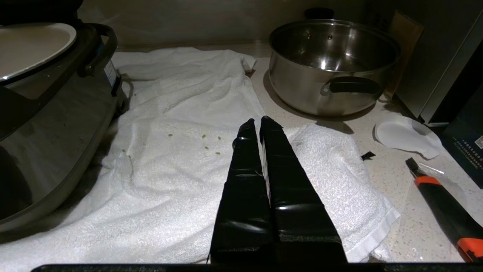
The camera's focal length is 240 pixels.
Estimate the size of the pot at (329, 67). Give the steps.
Physical size ≈ 22.2 cm
Edge pixels: (269, 66), (392, 69)
Apparent size = √((392 - 269)² + (69 - 66)²) = 123 px
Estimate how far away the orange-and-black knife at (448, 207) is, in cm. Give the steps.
Physical size ≈ 3.6 cm
Edge pixels: (436, 217), (457, 201)
Apparent size = √((457 - 436)² + (217 - 201)²) = 26 px
Distance from the camera = focal length × physical size / apparent size = 240 × 3.6 / 26 = 33.2 cm
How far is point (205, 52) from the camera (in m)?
0.65
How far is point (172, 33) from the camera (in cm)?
67.8
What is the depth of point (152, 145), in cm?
42.5
